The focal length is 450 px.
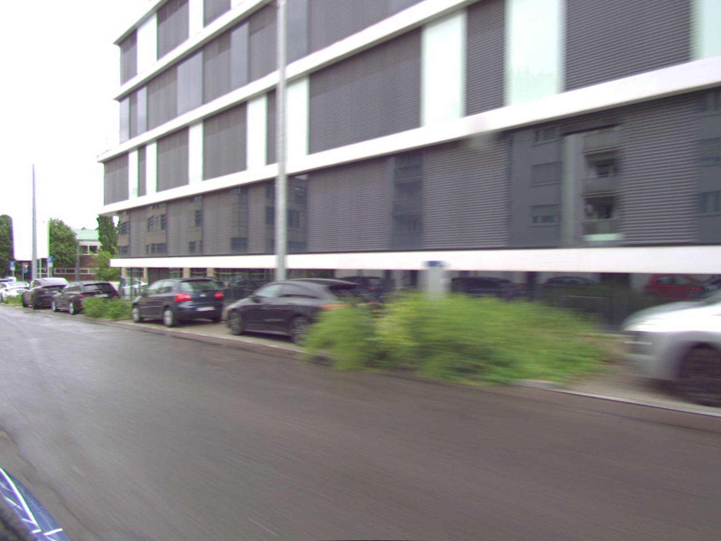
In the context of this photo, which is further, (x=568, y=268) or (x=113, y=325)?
(x=113, y=325)

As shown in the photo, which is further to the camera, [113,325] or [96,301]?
[96,301]

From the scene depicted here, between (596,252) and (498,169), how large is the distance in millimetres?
3365

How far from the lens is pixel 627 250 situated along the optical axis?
9.46 metres

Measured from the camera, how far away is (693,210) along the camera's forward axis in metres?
8.90

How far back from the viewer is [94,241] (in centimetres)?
7944

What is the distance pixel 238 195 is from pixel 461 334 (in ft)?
53.1

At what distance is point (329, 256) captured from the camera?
623 inches

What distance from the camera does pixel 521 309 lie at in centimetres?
731

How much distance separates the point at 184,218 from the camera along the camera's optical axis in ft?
78.9

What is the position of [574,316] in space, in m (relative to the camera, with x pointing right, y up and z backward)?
(3.76, -0.78, -7.79)

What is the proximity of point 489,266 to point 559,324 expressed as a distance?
14.0 feet

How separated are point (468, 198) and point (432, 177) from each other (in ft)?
4.66

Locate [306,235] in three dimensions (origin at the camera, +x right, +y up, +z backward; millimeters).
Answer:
(-2046, 1288, -17128)

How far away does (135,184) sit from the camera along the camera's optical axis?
1119 inches

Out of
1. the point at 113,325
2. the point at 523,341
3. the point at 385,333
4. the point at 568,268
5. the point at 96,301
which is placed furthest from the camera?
the point at 96,301

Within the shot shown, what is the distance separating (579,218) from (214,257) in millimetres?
16557

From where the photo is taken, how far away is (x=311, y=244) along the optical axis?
17.0 m

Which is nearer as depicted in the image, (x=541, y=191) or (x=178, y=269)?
(x=541, y=191)

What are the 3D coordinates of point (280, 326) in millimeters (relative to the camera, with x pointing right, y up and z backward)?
(-1802, -1236, -10299)

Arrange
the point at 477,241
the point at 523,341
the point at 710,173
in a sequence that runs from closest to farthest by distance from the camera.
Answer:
the point at 523,341 < the point at 710,173 < the point at 477,241

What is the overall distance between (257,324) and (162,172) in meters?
18.1

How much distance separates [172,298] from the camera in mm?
13896
